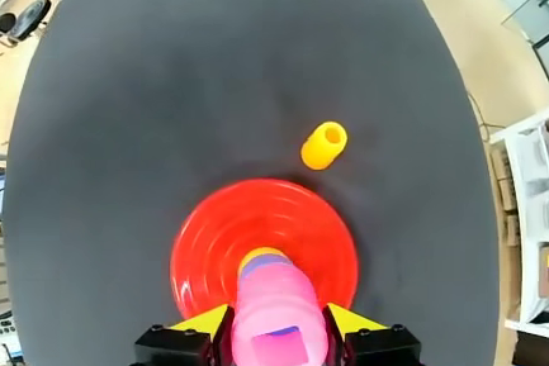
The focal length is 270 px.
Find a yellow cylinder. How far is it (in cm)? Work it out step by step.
Pixel: (326, 141)
Edges: (311, 135), (336, 156)
Size in pixels = sqrt((336 - 311)^2 + (156 - 135)^2) = 33 px
True size ≈ 2.8 cm
Distance = focal length * true size / size in pixels = 270 * 2.8 / 33 = 22.9 cm
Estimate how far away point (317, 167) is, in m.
0.258
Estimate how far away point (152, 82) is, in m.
0.249
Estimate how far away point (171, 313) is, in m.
0.230
